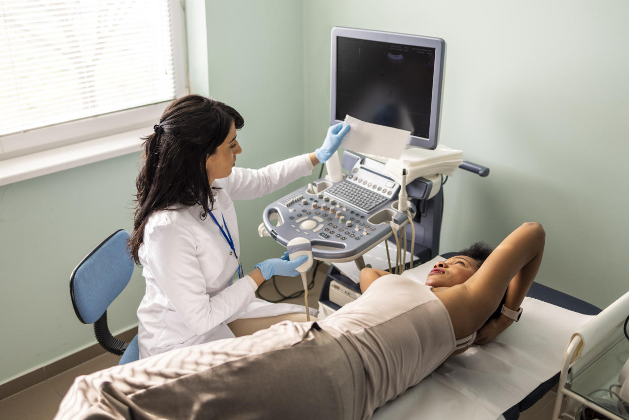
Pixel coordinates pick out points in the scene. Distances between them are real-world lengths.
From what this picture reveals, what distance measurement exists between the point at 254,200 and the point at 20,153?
1039mm

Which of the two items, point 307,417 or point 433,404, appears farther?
point 433,404

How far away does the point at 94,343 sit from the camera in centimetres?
237

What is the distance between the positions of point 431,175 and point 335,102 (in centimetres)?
44

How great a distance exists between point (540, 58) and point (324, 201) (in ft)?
2.88

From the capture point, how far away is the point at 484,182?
2.14m

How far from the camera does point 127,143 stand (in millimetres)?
2242

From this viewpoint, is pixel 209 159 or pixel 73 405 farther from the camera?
pixel 209 159

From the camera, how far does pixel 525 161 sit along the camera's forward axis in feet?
6.53

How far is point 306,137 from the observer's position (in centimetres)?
280

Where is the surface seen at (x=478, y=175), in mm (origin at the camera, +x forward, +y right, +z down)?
(2156, 639, -134)

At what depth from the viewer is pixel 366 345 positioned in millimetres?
1285

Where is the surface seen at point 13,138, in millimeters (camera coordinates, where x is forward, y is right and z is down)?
(2029, -1104, -262)

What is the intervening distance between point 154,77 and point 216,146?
1014 mm

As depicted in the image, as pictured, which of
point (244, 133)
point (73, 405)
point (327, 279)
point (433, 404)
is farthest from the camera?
point (244, 133)

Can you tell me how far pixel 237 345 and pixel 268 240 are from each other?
1694mm

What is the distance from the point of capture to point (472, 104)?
2080 millimetres

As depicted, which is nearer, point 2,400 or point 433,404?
point 433,404

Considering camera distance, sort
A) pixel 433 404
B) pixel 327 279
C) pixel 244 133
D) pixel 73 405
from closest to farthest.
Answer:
pixel 73 405, pixel 433 404, pixel 327 279, pixel 244 133

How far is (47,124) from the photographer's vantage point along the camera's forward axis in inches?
82.9

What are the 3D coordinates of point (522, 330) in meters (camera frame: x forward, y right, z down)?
(1.63, 0.61, 0.35)

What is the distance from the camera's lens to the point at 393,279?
5.02 feet

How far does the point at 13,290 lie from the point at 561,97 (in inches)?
81.9
